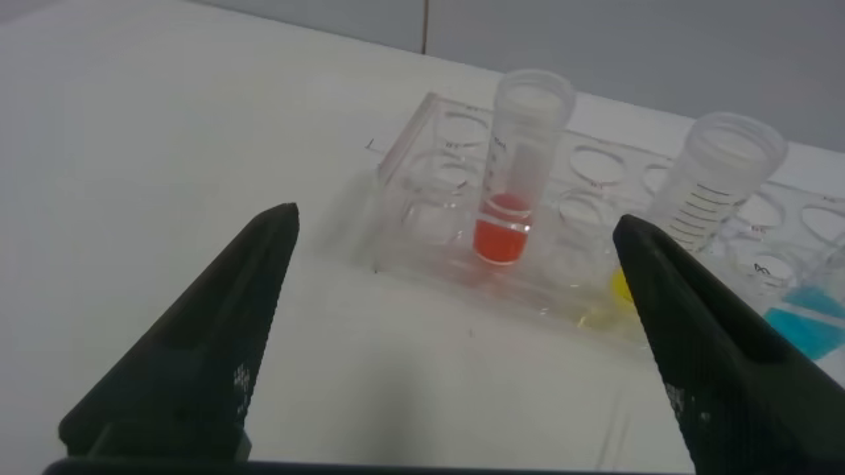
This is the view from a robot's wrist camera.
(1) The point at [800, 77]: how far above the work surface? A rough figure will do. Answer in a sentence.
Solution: Its height is 52 millimetres.
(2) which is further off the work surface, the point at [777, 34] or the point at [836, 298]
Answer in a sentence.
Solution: It's the point at [777, 34].
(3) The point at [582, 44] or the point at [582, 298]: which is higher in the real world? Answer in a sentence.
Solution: The point at [582, 44] is higher.
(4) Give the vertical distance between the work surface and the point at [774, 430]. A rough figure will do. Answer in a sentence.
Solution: Its height is 139 millimetres.
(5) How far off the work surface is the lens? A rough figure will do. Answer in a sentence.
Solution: The camera is at 205 millimetres.
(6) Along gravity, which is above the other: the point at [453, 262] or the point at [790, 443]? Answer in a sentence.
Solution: The point at [790, 443] is higher.
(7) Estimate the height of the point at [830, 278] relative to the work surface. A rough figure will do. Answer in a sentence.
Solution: It's 67 millimetres up.
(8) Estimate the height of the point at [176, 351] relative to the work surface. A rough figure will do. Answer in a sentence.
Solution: Its height is 134 millimetres.
